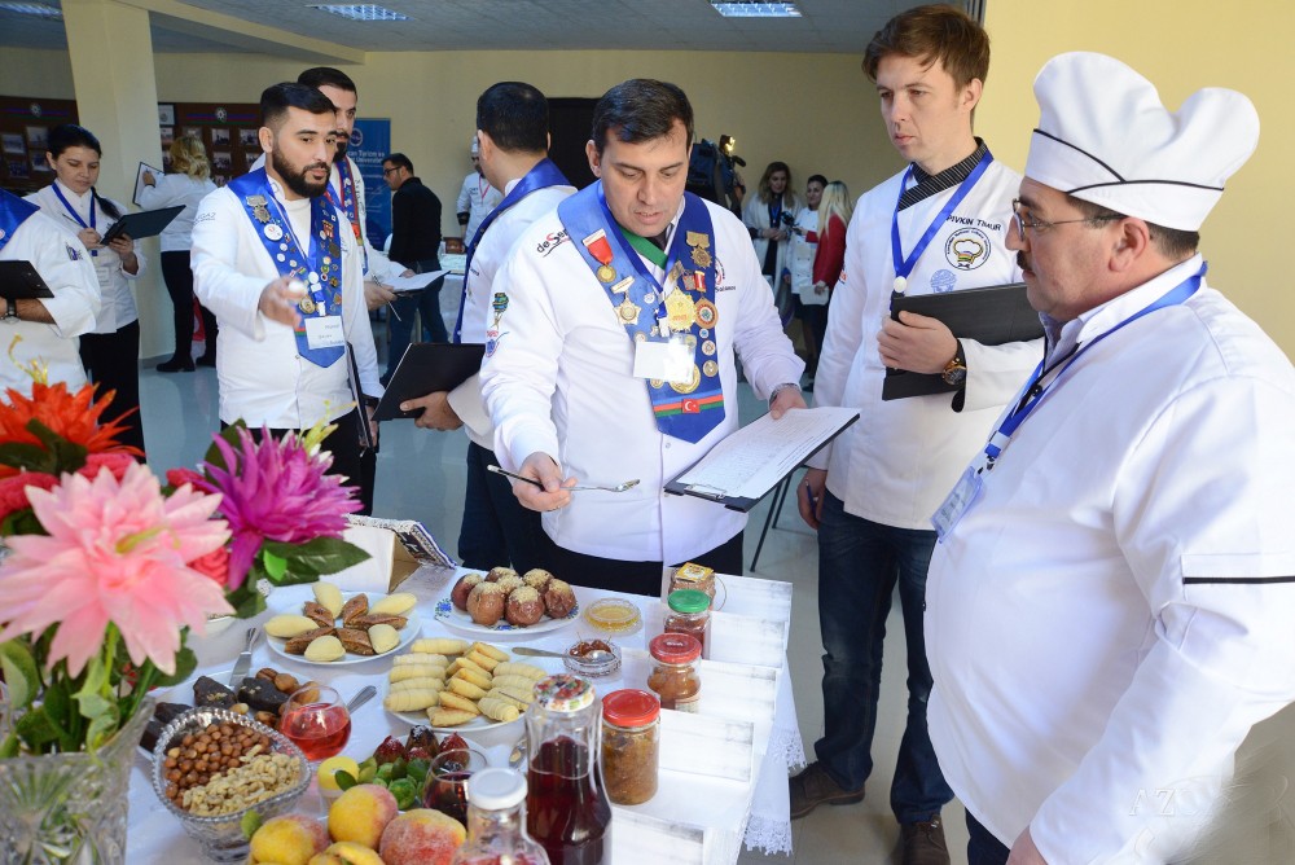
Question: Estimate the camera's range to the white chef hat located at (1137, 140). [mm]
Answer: 1440 mm.

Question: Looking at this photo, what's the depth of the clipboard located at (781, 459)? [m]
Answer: 2.020 m.

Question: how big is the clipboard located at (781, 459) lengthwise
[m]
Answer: 0.359 m.

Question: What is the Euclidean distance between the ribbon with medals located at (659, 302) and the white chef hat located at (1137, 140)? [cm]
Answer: 96.8 cm.

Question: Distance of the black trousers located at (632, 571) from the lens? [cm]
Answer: 228.4 cm.

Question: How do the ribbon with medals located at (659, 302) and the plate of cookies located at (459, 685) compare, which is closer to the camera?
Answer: The plate of cookies.

